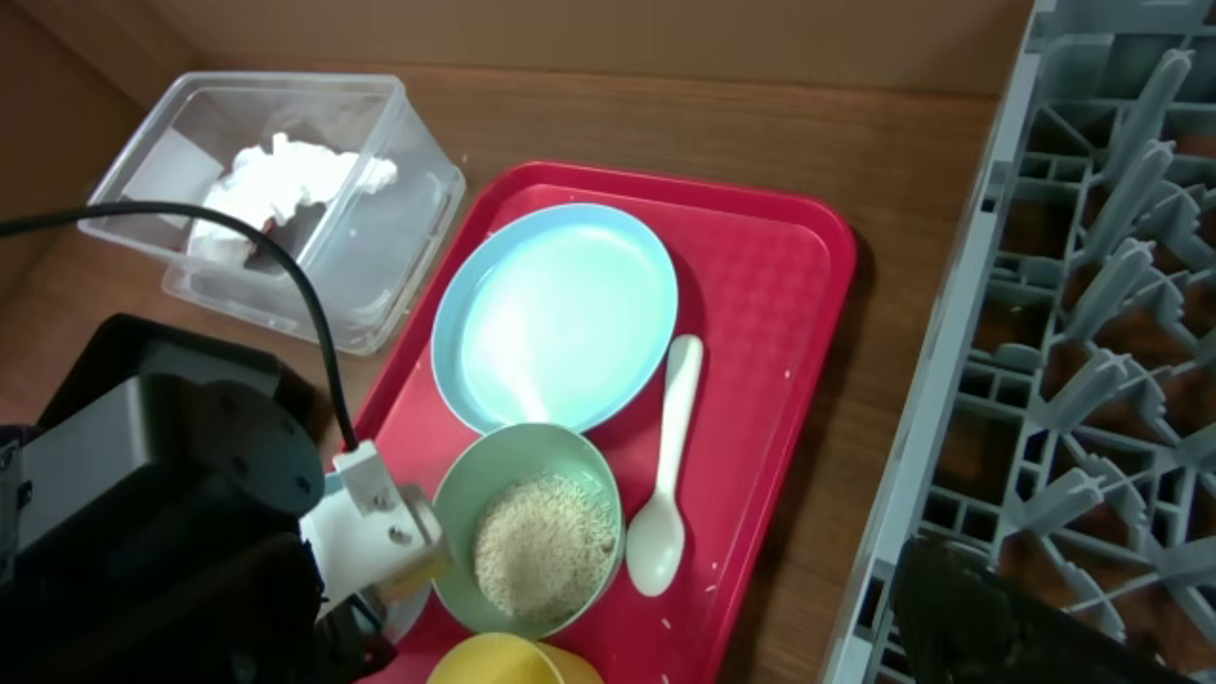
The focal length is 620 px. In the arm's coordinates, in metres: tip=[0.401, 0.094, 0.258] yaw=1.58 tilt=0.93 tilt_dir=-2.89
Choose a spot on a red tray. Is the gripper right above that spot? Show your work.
Red tray: at (757, 244)
Going straight down, the gripper lands at: (758, 627)
Gap right in the picture ≈ 0.022 m
Gap up in the picture ≈ 0.237 m
Picture right, in the arm's axes = (cos(yaw), sin(yaw)) = (cos(1.58), sin(1.58)) = (-0.009, 1.000)
Picture up, in the arm's axes = (-sin(yaw), cos(yaw)) = (-1.000, -0.009)
Move = gap right × picture right + gap up × picture up = 0.022 × (-0.009, 1.000) + 0.237 × (-1.000, -0.009) = (-0.237, 0.020) m
Target = tip + move = (0.401, 0.094) + (-0.237, 0.020) = (0.164, 0.114) m
Length of the move = √((-0.237)² + 0.020²) = 0.238 m
Lined up (within 0.02 m)? 0.238 ≥ 0.02, so no
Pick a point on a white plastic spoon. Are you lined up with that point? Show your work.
White plastic spoon: at (656, 529)
Going straight down, the gripper lands at: (758, 627)
Gap right in the picture ≈ -0.053 m
Gap up in the picture ≈ 0.052 m
Picture right, in the arm's axes = (cos(yaw), sin(yaw)) = (cos(1.58), sin(1.58)) = (-0.009, 1.000)
Picture up, in the arm's axes = (-sin(yaw), cos(yaw)) = (-1.000, -0.009)
Move = gap right × picture right + gap up × picture up = -0.053 × (-0.009, 1.000) + 0.052 × (-1.000, -0.009) = (-0.052, -0.053) m
Target = tip + move = (0.401, 0.094) + (-0.052, -0.053) = (0.349, 0.041) m
Length of the move = √((-0.052)² + (-0.053)²) = 0.074 m
Lined up (within 0.02 m)? 0.074 ≥ 0.02, so no
